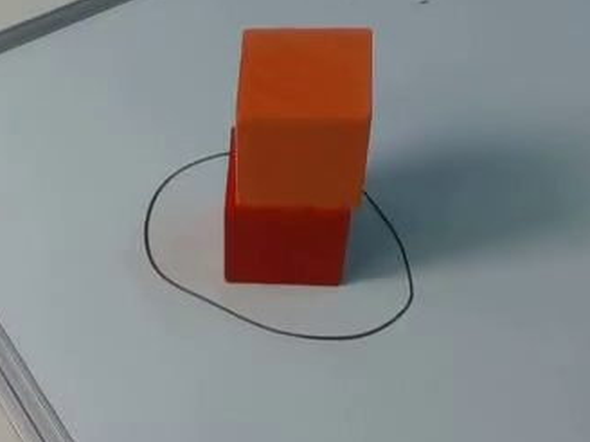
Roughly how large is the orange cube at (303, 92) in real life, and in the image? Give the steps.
Actual span ~ 6.7 cm
Opposite edges: (303, 29), (303, 205)
Span in the image = 205 - 29 = 176 px
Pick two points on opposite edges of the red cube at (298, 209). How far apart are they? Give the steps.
Actual span ~ 4.9 cm
Opposite edges: (225, 208), (349, 211)
Span in the image = sqrt((349 - 225)**2 + (211 - 208)**2) = 124 px
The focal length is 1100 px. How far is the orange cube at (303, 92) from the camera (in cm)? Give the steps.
Distance from the camera = focal length * actual span / span in the image = 1100 * 6.7 / 176 = 41.9 cm
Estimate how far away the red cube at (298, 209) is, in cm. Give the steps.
Distance from the camera = focal length * actual span / span in the image = 1100 * 4.9 / 124 = 43.5 cm
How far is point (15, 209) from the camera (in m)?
0.521
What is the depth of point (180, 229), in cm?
50.5
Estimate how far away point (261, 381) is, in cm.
45.0
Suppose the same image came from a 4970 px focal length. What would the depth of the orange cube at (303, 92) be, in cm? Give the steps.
Distance from the camera = focal length * actual span / span in the image = 4970 * 6.7 / 176 = 189.2 cm
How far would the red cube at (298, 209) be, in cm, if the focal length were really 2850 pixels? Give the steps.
Distance from the camera = focal length * actual span / span in the image = 2850 * 4.9 / 124 = 112.6 cm
